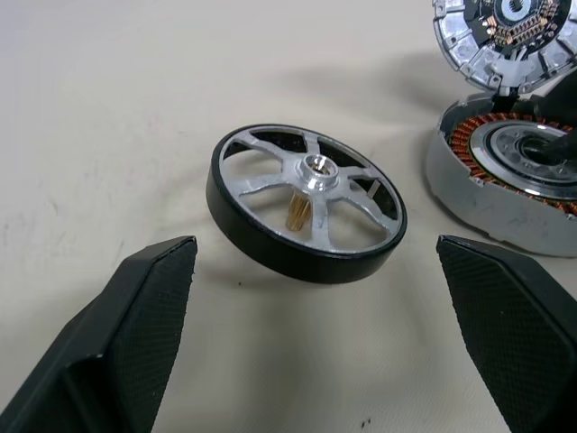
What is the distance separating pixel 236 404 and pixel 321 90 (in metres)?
0.183

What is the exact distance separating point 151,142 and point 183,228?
0.195 feet

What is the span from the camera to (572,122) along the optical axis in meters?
0.180

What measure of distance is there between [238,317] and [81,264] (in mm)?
60

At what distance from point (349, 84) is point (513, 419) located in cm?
20.2

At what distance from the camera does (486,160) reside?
0.537 ft

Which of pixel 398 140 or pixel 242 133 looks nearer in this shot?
pixel 242 133

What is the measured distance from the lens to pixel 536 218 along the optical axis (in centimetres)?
14.2

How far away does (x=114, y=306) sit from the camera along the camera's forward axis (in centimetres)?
6.2

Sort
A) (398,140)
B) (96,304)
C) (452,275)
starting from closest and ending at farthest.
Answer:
(96,304)
(452,275)
(398,140)

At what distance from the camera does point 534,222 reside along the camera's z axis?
0.472ft

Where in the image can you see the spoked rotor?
(306, 217)

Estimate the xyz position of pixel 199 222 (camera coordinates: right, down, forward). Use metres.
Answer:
(-0.035, 0.001, 0.143)

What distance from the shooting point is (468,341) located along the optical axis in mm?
87

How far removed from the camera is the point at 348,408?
10.3 centimetres

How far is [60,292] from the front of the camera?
11.8 centimetres

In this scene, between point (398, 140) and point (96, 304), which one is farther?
point (398, 140)

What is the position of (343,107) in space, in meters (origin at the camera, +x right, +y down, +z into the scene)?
(0.034, -0.066, 0.210)
